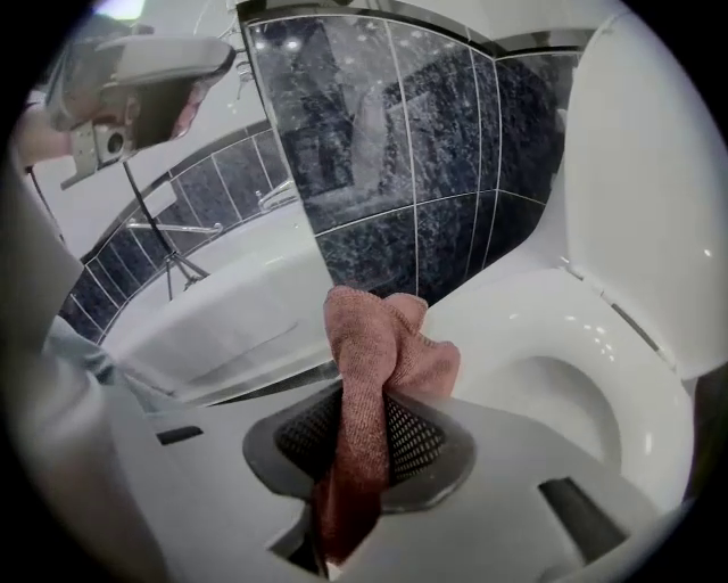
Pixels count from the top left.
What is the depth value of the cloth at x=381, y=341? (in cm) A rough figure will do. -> 10 centimetres
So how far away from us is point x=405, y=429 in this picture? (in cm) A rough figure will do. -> 7 centimetres
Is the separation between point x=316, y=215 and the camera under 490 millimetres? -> yes
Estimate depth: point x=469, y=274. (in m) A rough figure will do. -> 0.61 metres
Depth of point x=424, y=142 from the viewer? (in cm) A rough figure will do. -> 27 centimetres
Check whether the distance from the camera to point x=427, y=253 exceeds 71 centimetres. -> no
